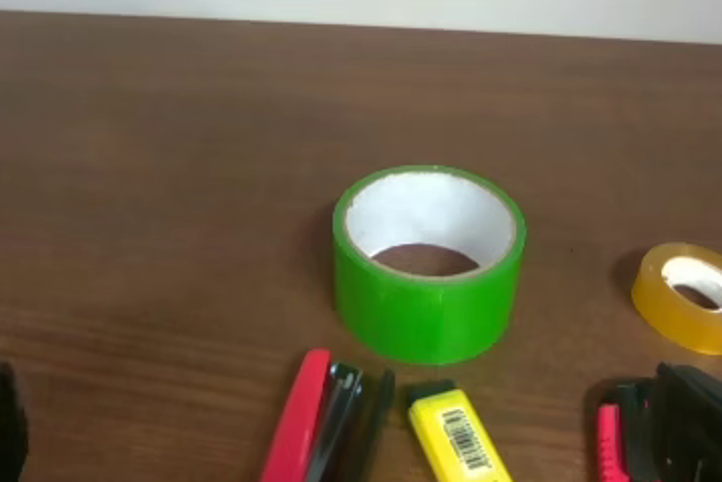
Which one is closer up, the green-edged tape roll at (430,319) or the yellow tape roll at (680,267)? the green-edged tape roll
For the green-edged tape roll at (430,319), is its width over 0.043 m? yes
